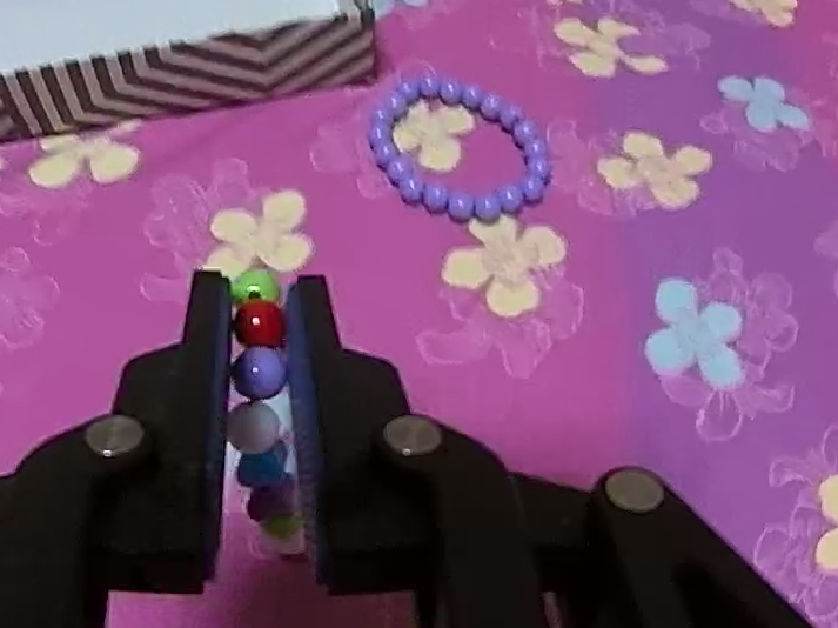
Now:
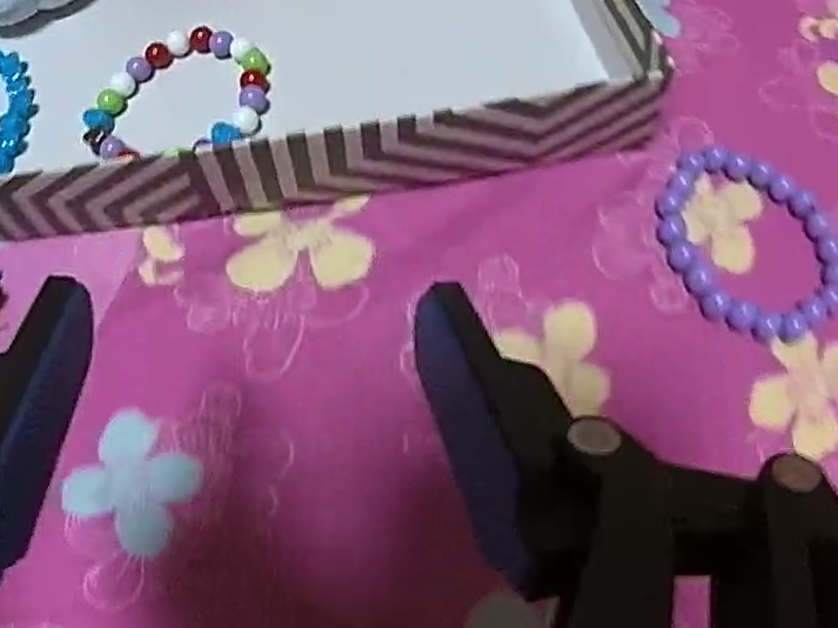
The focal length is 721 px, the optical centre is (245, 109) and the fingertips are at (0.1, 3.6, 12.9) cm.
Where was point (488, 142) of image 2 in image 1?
[224, 72]
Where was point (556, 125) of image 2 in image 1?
[277, 56]
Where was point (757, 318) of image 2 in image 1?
[450, 200]
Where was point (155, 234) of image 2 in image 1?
out of view
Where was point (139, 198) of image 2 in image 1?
out of view
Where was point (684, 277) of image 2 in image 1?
[386, 172]
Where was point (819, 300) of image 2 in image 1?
[516, 189]
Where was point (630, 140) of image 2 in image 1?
[352, 74]
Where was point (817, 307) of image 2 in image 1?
[512, 193]
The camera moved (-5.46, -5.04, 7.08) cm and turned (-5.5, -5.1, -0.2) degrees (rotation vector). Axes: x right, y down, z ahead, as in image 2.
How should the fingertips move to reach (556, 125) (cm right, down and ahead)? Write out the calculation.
Same point in image 1: (277, 56)
Lens distortion: too large to triangulate
Depth ≈ 19.7 cm
Right of the camera ≈ 9.1 cm
Down from the camera ≈ 0.5 cm
Offset = (right, down, depth) - fingertips = (9.1, 0.5, 19.7) - (0.1, 3.6, 12.9) = (9.0, -3.1, 6.8) cm
Between the fingers? no
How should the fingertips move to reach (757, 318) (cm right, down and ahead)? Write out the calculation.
Same point in image 1: (450, 200)
Lens distortion: too large to triangulate
Depth ≈ 15.9 cm
Right of the camera ≈ 14.4 cm
Down from the camera ≈ 5.9 cm
Offset = (right, down, depth) - fingertips = (14.4, 5.9, 15.9) - (0.1, 3.6, 12.9) = (14.3, 2.3, 3.0) cm
Between the fingers? no
